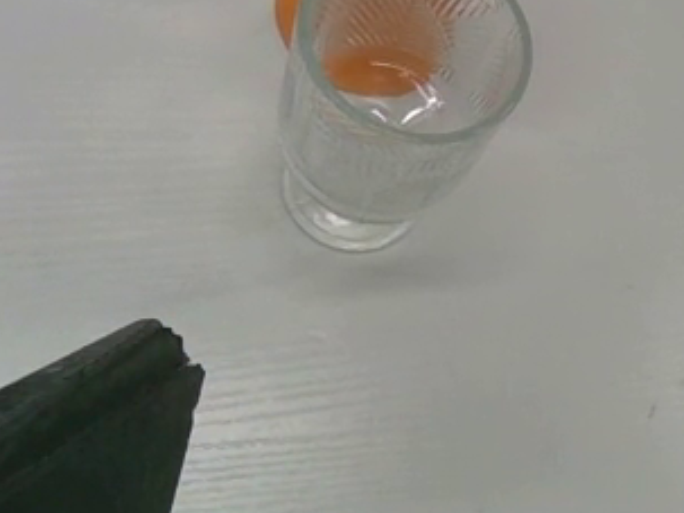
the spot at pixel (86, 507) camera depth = 12 cm.
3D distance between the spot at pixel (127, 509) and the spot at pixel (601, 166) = 30 cm.
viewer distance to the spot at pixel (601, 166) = 39 cm.
